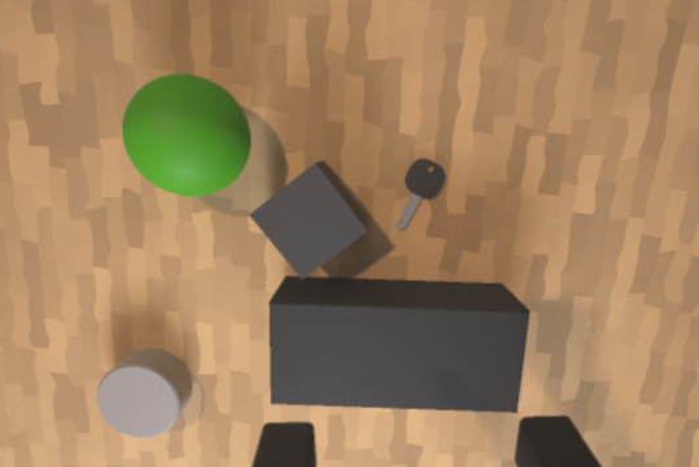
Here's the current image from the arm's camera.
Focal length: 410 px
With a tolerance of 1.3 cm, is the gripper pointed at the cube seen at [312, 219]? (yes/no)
No.
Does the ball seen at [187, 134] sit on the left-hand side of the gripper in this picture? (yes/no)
Yes.
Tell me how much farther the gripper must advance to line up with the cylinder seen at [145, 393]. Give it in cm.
Around 13.6 cm.
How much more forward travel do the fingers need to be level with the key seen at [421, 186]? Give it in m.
Around 0.164 m.
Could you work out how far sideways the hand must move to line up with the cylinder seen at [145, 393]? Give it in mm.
132 mm left.
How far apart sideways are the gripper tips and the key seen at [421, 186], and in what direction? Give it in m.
0.025 m right.
